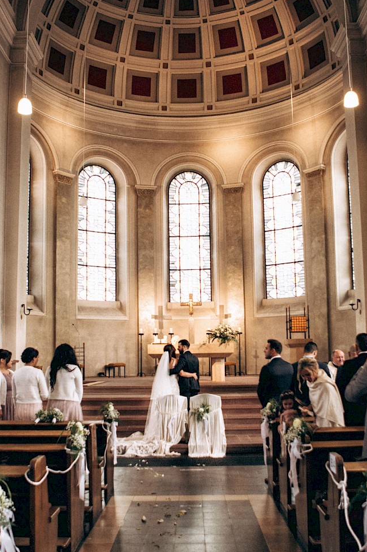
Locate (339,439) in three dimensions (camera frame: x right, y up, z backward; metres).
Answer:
(1.34, -1.41, -5.00)

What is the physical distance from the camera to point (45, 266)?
53.8 feet

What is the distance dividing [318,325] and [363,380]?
1218cm

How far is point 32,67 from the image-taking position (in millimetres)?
14671

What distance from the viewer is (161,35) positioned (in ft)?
60.6

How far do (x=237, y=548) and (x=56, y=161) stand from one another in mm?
14036

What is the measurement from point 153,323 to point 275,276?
4.06 metres

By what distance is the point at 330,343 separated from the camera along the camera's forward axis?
16047mm

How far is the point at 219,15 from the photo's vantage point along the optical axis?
58.9ft

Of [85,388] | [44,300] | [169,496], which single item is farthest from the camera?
[44,300]

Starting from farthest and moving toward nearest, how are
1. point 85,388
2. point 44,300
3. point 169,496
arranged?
point 44,300, point 85,388, point 169,496

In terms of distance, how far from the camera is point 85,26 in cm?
1721

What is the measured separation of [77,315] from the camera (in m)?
17.2

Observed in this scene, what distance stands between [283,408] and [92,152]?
522 inches

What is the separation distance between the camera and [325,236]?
54.5 ft

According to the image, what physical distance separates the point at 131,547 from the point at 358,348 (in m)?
3.21

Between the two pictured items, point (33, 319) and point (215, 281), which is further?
point (215, 281)

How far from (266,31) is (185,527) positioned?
15.9 metres

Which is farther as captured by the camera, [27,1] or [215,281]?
[215,281]

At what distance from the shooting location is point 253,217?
18448mm

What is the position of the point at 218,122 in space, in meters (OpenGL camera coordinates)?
(1.13, 4.92, -18.97)

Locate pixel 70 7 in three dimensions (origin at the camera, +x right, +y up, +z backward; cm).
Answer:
(-316, 750, -1667)

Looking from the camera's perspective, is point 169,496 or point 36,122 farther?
point 36,122
